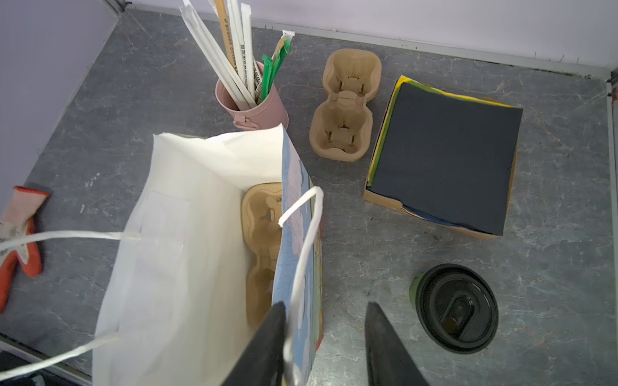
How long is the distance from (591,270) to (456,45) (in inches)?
17.70

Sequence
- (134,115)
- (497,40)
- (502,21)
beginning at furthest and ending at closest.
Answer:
(134,115), (497,40), (502,21)

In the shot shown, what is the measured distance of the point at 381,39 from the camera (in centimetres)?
52.0

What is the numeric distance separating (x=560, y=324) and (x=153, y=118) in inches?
32.23

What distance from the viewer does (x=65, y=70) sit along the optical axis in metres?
0.634

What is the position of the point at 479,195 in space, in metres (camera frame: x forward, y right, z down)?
(0.355, 0.261, 0.003)

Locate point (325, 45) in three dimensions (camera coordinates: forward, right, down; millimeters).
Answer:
(522, 39, -308)

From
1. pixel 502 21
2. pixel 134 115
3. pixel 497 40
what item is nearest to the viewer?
pixel 502 21

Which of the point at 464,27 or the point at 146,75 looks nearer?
the point at 464,27

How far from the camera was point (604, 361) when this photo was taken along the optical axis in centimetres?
32.8

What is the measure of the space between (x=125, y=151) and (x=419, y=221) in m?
0.610

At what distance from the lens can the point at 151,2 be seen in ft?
2.129

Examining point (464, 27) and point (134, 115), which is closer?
point (464, 27)

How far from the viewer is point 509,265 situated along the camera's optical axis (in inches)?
14.69

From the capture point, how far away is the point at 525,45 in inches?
17.49

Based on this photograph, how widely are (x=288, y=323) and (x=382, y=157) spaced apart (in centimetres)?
33.7

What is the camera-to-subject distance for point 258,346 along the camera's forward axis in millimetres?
77

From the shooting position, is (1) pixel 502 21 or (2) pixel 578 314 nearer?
(2) pixel 578 314

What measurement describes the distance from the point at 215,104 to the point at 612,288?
2.480 ft

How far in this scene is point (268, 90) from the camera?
367 millimetres

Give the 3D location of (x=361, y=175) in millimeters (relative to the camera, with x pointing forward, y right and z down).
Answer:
(443, 99, -32)

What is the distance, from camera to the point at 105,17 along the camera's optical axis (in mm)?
674

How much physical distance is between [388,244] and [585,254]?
303 millimetres
